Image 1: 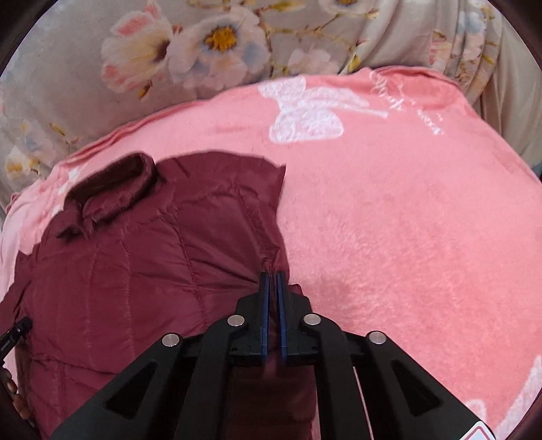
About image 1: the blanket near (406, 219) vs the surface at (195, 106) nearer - The blanket near (406, 219)
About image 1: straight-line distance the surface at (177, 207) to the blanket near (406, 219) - 7.7 inches
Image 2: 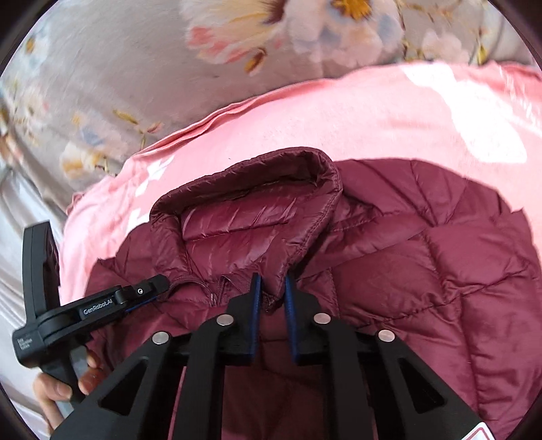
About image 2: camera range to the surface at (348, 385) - 1.8 inches
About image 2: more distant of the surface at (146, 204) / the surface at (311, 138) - The surface at (146, 204)
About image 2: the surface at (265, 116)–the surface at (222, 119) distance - 4.4 inches
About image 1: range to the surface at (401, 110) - 11.8 inches
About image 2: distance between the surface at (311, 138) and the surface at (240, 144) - 4.2 inches
